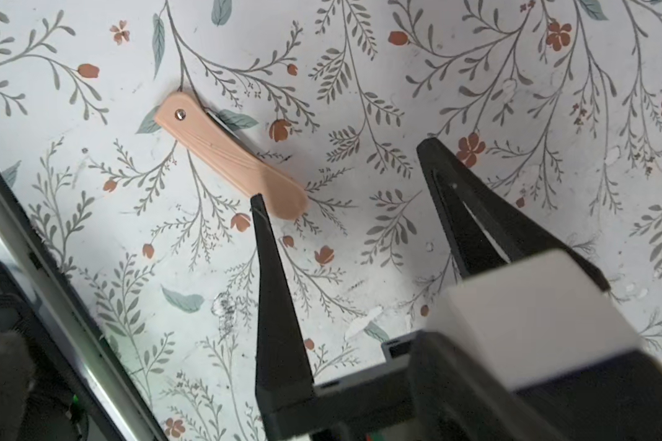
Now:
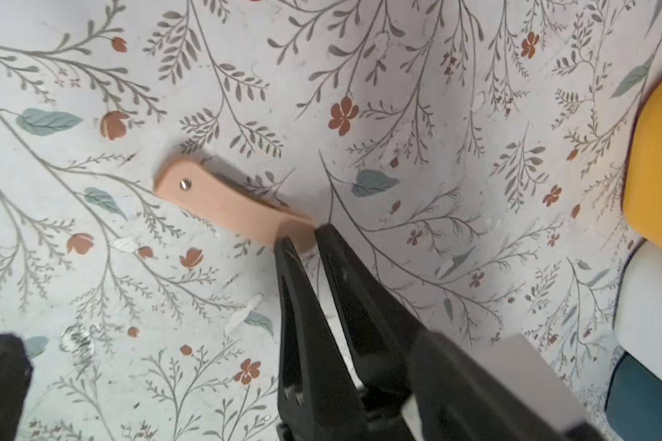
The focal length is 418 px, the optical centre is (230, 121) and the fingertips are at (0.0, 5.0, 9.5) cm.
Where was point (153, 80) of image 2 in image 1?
[312, 99]
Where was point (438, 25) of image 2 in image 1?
[567, 77]
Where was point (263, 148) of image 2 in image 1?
[395, 168]
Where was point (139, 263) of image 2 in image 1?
[281, 250]
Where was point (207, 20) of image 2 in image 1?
[359, 57]
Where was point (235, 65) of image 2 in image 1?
[377, 94]
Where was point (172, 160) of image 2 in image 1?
[319, 165]
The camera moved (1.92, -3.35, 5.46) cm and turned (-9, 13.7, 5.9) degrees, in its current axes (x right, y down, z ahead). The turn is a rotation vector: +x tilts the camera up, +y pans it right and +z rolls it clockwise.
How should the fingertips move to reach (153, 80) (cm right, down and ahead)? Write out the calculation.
Same point in image 1: (312, 99)
Lens distortion: small
Without the rotation = (312, 99) rotated by (9, -13.7, -5.9) degrees = (206, 30)
Shift in x = 206 − 153 = 53 px
Pixels from centre = 206 − 230 = -24 px
Depth = (focal length × move right − pixels from centre × move ahead) ÷ shift = (418 × 1.92 − (-24) × 5.46) ÷ 53 = (802.56 − (-131.04)) ÷ 53 = 933.6 ÷ 53 = 17.6 cm
Right of the camera = (x − centre x) × depth ÷ focal length = (153 − 230) × 17.6 ÷ 418 = -3.2 cm
Down from the camera = (y − centre y) × depth ÷ focal length = (80 − 121) × 17.6 ÷ 418 = -1.7 cm
From the fingertips = (right, down, depth) − fingertips = (-3.2, -1.7, 17.6) − (0.0, 5.0, 9.5) = (-3.2, -6.7, 8.1) cm
Between the fingers? no
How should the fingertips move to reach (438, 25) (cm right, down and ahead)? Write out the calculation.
Same point in image 1: (567, 77)
Lens distortion: small, but non-square pixels can throw off triangulation
Estimated depth ≈ 20.9 cm
Right of the camera ≈ 10.5 cm
Down from the camera ≈ -4.5 cm
From the fingertips = (right, down, depth) − fingertips = (10.5, -4.5, 20.9) − (0.0, 5.0, 9.5) = (10.5, -9.5, 11.4) cm
Between the fingers? no
